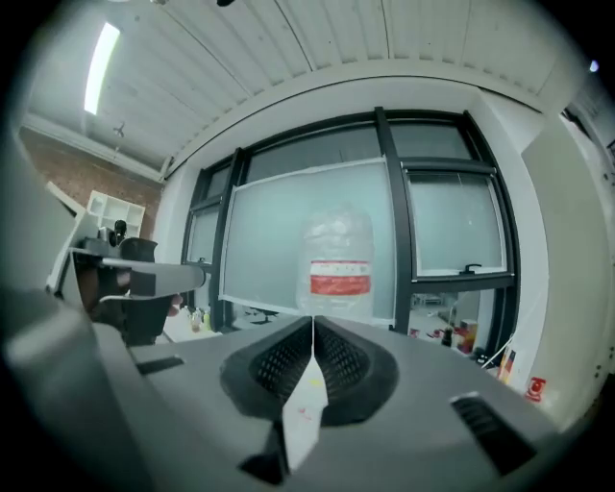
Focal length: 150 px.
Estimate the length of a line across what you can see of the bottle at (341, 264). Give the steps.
True size: about 22.1 cm
Endpoints: (299, 263), (371, 265)
Size in pixels = sqrt((371 - 299)^2 + (265 - 263)^2) = 72 px
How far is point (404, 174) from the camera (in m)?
0.83
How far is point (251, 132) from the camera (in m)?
1.32
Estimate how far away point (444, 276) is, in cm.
69.3
